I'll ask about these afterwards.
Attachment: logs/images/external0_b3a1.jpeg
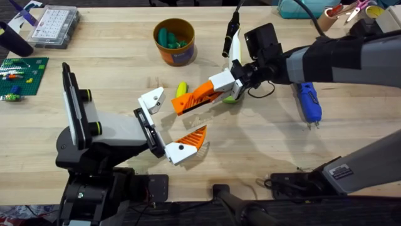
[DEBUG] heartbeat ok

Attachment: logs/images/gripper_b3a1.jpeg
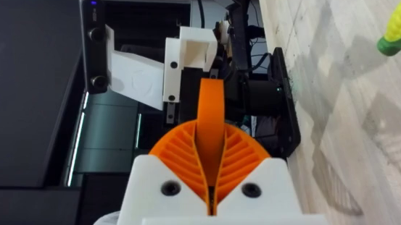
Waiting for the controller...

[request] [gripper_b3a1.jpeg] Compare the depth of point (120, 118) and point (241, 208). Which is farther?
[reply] Of point (120, 118) and point (241, 208), the camera is farther from point (120, 118).
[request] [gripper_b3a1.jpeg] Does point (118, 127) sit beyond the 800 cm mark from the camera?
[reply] No.
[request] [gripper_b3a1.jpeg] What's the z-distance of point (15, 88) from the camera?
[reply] Point (15, 88) has a depth from the camera of 237.7 cm.
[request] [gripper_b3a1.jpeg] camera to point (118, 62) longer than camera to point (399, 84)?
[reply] Yes.
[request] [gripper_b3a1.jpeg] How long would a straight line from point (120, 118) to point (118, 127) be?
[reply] From point (120, 118) to point (118, 127) it is 15.6 cm.
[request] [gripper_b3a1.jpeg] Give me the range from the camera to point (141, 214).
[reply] The depth of point (141, 214) is 11.5 cm.
